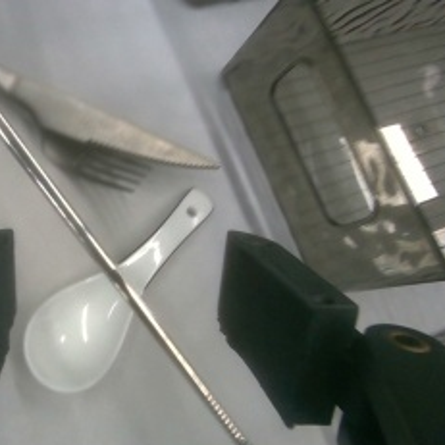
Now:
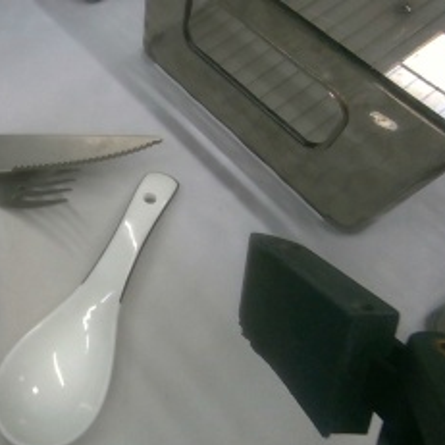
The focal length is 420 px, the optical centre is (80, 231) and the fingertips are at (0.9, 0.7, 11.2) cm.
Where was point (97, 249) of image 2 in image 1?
[135, 240]
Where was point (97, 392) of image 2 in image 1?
[110, 352]
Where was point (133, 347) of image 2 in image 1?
[142, 328]
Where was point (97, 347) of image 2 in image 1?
[117, 318]
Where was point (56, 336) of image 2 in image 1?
[87, 299]
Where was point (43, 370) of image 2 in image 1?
[71, 324]
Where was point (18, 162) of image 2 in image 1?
[93, 137]
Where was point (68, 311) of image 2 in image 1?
[99, 283]
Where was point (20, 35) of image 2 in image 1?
[118, 9]
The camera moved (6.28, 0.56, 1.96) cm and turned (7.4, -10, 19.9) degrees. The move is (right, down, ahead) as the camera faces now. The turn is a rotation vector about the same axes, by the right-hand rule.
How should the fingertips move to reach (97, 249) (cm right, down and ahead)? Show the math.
In image 1: (135, 240)
Lens distortion: small
Corrected for the turn = (135, 240) rotated by (-7.4, 10, -19.9) degrees = (221, 262)
Parallax in x = 221 - 97 = 124 px
Pixels from centre = 221 - 80 = 141 px
Depth = (focal length * move right - pixels from centre * move ahead) / parallax = (420 * 6.28 - 141 * 1.96) / 124 = (2637.6 - 276.36) / 124 = 2361.24 / 124 = 19.0 cm
Right of the camera = (x - centre x) * depth / focal length = (97 - 80) * 19.0 / 420 = 0.8 cm
Down from the camera = (y - centre y) * depth / focal length = (249 - 231) * 19.0 / 420 = 0.8 cm
From the fingertips = (right, down, depth) - fingertips = (0.8, 0.8, 19.0) - (0.9, 0.7, 11.2) = (-0.1, 0.1, 7.8) cm
Between the fingers? no
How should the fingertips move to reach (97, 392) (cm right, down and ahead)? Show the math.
In image 1: (110, 352)
Lens distortion: small
Corrected for the turn = (110, 352) rotated by (-7.4, 10, -19.9) degrees = (240, 386)
Parallax in x = 240 - 97 = 143 px
Pixels from centre = 240 - 80 = 160 px
Depth = (focal length * move right - pixels from centre * move ahead) / parallax = (420 * 6.28 - 160 * 1.96) / 143 = (2637.6 - 313.6) / 143 = 2324 / 143 = 16.3 cm
Right of the camera = (x - centre x) * depth / focal length = (97 - 80) * 16.3 / 420 = 0.7 cm
Down from the camera = (y - centre y) * depth / focal length = (392 - 231) * 16.3 / 420 = 6.2 cm
From the fingertips = (right, down, depth) - fingertips = (0.7, 6.2, 16.3) - (0.9, 0.7, 11.2) = (-0.2, 5.5, 5.1) cm
Between the fingers? no
